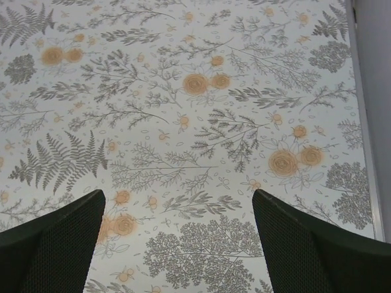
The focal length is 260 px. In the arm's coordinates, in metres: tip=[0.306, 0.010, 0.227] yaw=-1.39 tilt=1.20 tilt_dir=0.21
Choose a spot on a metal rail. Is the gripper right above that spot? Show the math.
Metal rail: pixel (365, 132)
Where the gripper would land: (194, 226)
Error right in the image ≈ 0.248 m
Error up in the image ≈ 0.127 m
Image right, in the arm's axes = (cos(yaw), sin(yaw)) = (cos(-1.39), sin(-1.39)) = (0.180, -0.984)
Image up, in the arm's axes = (-sin(yaw), cos(yaw)) = (0.984, 0.180)
Move = error right * image right + error up * image up = 0.248 * (0.180, -0.984) + 0.127 * (0.984, 0.180) = (0.170, -0.221) m
Target = tip + move = (0.306, 0.010) + (0.170, -0.221) = (0.476, -0.211) m
Distance to move = sqrt(0.170^2 + (-0.221)^2) = 0.279 m
Lined up (within 0.02 m)? 0.279 >= 0.02, so no
